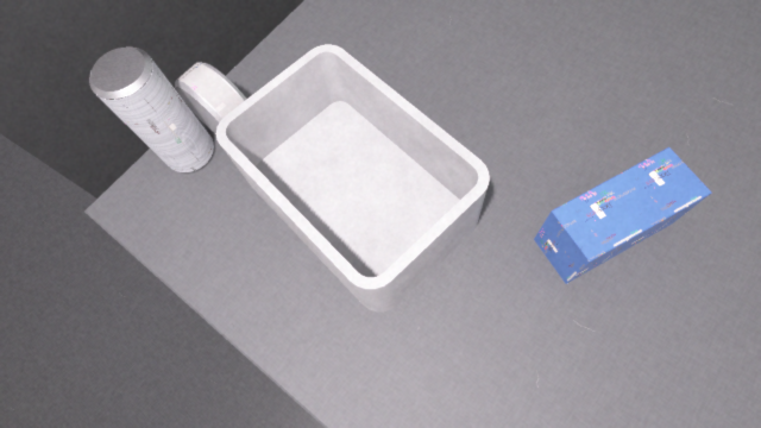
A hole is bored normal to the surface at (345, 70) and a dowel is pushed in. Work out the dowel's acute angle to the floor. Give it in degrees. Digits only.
1
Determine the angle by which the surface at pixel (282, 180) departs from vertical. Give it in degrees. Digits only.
90
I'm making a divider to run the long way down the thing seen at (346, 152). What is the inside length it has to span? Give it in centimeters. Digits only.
19.5
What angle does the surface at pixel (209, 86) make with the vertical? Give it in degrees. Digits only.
74
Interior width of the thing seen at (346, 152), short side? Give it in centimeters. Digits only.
12.5
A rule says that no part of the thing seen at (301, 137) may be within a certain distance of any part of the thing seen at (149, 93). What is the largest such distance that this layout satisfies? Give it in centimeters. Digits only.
4.5
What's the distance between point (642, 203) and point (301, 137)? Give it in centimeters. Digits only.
32.2
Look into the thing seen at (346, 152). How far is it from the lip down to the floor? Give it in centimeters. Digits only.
7.5
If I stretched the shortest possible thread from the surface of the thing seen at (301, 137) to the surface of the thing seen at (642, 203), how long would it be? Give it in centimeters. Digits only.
5.3
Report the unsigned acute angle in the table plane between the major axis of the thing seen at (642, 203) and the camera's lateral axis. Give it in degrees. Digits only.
28
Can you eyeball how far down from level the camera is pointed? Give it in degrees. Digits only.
66
